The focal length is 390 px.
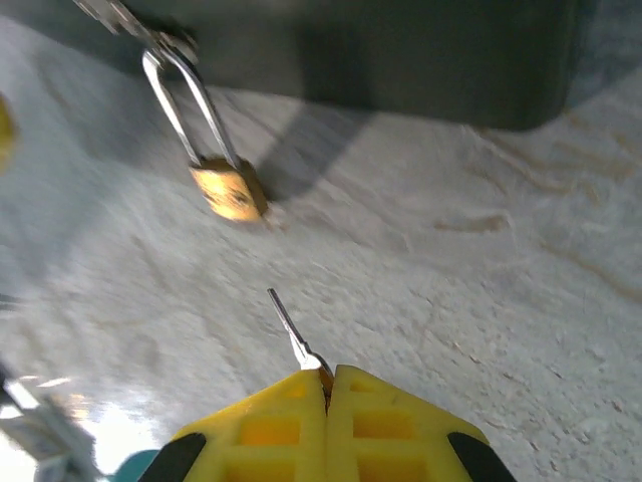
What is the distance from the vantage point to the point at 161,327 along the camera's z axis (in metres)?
0.204

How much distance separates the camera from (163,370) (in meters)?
0.202

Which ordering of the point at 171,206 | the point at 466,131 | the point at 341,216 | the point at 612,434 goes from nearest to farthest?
the point at 612,434, the point at 466,131, the point at 341,216, the point at 171,206

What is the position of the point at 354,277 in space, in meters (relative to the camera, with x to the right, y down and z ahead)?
(0.012, 0.014, 0.154)

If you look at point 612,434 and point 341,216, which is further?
point 341,216

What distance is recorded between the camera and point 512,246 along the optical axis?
127mm

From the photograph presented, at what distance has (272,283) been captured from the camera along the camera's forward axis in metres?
0.172

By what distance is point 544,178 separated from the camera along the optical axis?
0.124 meters

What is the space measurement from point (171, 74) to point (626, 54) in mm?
200

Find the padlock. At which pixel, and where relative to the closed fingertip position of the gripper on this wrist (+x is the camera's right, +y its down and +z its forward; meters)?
(230, 191), offset (-0.039, -0.056, 0.067)

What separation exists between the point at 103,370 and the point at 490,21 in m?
0.249

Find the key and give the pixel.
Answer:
[288, 325]

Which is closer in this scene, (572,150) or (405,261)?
(572,150)

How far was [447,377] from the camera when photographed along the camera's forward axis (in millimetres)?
135

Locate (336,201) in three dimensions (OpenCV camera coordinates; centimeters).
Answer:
(0.6, -1.6, 15.9)

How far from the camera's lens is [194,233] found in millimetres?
196

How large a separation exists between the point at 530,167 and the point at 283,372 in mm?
123

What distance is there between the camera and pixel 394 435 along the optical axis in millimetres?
73

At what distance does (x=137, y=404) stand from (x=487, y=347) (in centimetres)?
18.2
